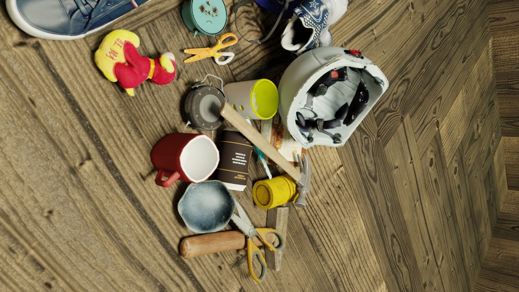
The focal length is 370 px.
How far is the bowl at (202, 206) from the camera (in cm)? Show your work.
Edges: (177, 206), (235, 206)
Real size ≈ 11.7 cm
Size in the image = 235 - 177 = 58 px
Distance from the camera = focal length × real size / size in the image = 370 × 11.7 / 58 = 74.6 cm
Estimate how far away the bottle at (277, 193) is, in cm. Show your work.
Edges: (252, 197), (297, 186)
Real size ≈ 11.4 cm
Size in the image = √((297 - 252)² + (197 - 186)²) = 46 px
Distance from the camera = focal length × real size / size in the image = 370 × 11.4 / 46 = 91.7 cm
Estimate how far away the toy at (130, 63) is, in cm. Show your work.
Edges: (100, 43), (171, 81)
Real size ≈ 13.9 cm
Size in the image = √((171 - 100)² + (81 - 43)²) = 81 px
Distance from the camera = focal length × real size / size in the image = 370 × 13.9 / 81 = 63.5 cm
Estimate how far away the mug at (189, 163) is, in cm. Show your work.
Edges: (150, 159), (219, 159)
Real size ≈ 12.7 cm
Size in the image = 219 - 150 = 69 px
Distance from the camera = focal length × real size / size in the image = 370 × 12.7 / 69 = 68.1 cm
